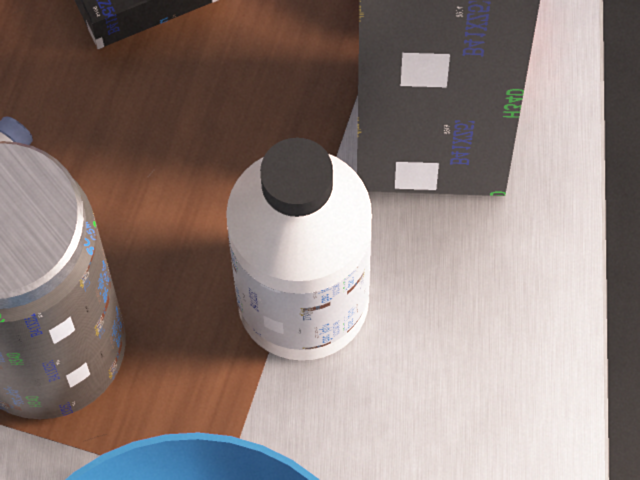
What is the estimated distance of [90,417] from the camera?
3.143ft

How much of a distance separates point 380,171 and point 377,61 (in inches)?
4.39

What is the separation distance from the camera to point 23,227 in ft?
2.719

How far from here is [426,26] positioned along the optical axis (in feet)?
2.775

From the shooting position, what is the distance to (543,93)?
40.22 inches

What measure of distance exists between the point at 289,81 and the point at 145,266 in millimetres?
120

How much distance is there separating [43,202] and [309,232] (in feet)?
0.366

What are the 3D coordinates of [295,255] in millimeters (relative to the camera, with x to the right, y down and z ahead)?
(-10, 7, 867)

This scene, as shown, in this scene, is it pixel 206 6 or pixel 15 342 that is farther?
pixel 206 6

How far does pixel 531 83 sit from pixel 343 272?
0.193 meters

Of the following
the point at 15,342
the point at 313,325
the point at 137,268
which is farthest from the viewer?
the point at 137,268

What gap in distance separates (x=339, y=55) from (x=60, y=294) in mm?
252

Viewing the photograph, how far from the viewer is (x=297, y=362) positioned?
968mm

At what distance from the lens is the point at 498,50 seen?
2.829 feet

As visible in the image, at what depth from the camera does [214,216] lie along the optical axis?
0.997 meters

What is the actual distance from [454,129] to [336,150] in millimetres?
93

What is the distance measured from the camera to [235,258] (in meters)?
0.896

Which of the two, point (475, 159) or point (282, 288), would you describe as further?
point (475, 159)

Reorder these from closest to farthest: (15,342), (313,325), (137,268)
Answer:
1. (15,342)
2. (313,325)
3. (137,268)

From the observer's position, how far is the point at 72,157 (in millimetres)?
1010

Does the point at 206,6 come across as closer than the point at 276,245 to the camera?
No

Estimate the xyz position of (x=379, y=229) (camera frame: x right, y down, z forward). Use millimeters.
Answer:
(29, -5, 994)

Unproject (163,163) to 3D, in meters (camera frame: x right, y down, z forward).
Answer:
(-0.076, -0.037, 1.008)
